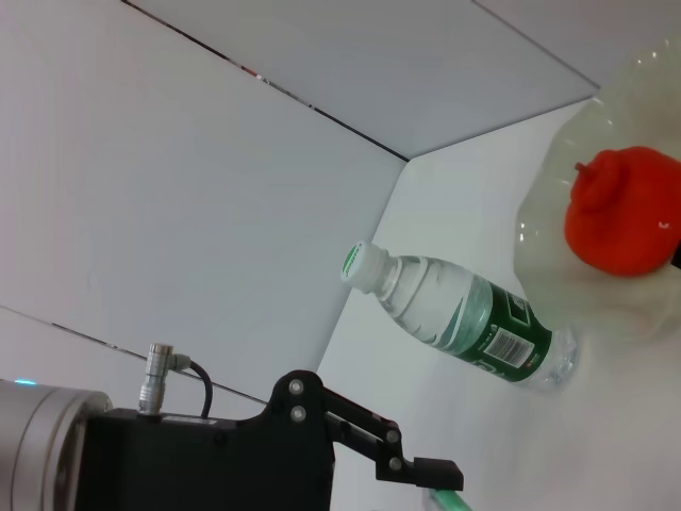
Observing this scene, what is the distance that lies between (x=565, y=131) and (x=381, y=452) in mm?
325

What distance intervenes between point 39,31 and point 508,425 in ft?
2.313

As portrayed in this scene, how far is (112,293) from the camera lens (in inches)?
32.53

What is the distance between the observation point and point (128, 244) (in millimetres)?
831

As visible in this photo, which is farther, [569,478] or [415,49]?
[415,49]

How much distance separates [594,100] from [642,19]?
0.063 meters

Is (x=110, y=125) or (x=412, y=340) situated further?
(x=110, y=125)

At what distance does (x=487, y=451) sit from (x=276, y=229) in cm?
48.1

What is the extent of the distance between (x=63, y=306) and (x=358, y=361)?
37.2cm

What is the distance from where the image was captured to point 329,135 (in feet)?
3.006

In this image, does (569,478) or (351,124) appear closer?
(569,478)

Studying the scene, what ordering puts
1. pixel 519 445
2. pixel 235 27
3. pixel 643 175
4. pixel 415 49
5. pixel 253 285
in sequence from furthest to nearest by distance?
pixel 253 285 > pixel 235 27 > pixel 415 49 > pixel 519 445 > pixel 643 175

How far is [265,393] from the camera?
2.944 ft

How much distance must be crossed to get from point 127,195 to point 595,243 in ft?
1.973

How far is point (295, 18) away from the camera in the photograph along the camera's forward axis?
2.244ft

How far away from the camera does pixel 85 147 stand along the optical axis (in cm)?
81.1

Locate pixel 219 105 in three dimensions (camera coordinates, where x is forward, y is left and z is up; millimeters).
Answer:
(864, 171, 202)

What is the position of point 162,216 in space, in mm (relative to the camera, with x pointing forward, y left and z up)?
(844, 242, 53)

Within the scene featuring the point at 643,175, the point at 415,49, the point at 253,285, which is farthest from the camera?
the point at 253,285

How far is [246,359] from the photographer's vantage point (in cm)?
88.8

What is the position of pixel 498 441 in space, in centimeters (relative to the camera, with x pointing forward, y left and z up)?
(50.1, -11.6, -14.2)

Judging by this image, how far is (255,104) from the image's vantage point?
880mm

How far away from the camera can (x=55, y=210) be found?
0.802 meters
